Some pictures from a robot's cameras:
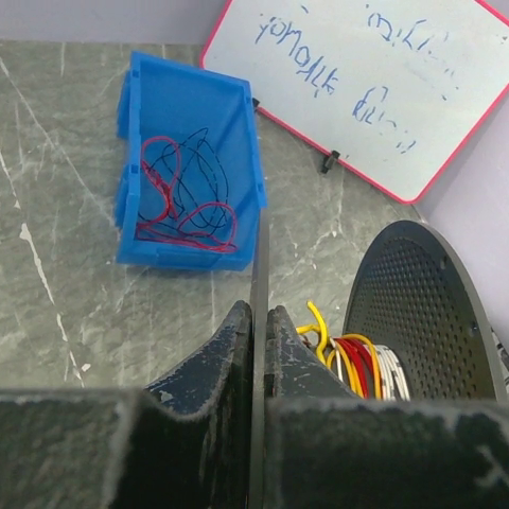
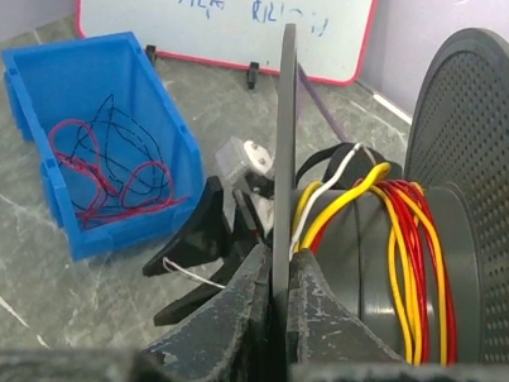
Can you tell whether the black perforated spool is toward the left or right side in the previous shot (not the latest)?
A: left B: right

B

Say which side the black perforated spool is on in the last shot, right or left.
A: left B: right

B

